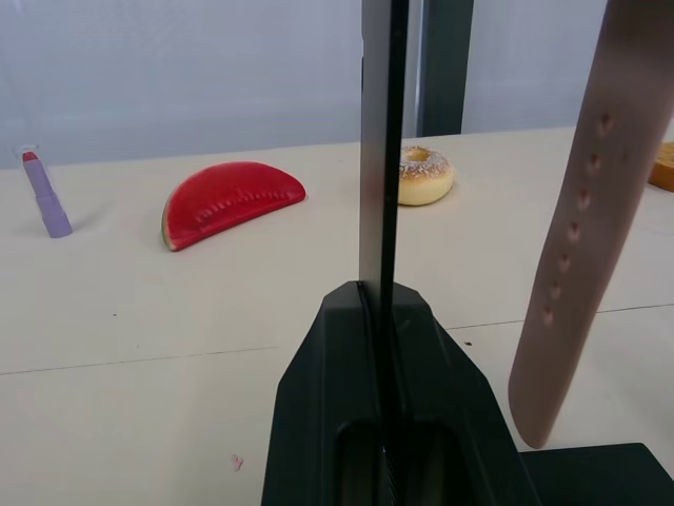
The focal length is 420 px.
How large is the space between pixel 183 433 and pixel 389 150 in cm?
16.7

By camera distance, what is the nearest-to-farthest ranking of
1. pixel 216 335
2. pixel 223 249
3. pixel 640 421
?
1. pixel 640 421
2. pixel 216 335
3. pixel 223 249

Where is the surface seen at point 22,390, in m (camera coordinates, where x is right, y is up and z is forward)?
(-0.156, -0.070, 0.205)

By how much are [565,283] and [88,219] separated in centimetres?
41.4

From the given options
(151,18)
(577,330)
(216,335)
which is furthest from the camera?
(151,18)

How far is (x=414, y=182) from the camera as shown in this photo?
369 mm

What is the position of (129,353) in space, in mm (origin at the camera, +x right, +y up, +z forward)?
(-112, -56, 226)

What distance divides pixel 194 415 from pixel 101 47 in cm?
65.6

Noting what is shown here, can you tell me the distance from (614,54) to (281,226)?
307 mm

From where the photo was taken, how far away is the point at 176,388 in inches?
7.99

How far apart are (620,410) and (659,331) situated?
0.071 metres

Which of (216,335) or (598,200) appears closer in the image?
(598,200)

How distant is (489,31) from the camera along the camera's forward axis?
2.192 feet

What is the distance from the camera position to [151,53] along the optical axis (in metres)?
0.638

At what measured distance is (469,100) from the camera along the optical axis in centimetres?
71.5

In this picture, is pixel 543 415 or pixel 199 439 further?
pixel 199 439

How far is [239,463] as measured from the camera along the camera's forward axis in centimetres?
16.5

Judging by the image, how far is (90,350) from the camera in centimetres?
23.0

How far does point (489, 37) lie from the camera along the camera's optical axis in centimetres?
67.3

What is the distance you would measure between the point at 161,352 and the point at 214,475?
8.6 cm

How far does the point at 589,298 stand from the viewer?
7.8cm

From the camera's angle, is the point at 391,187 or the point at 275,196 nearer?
the point at 391,187

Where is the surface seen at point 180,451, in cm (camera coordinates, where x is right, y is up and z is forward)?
(-6.4, -8.4, 17.1)
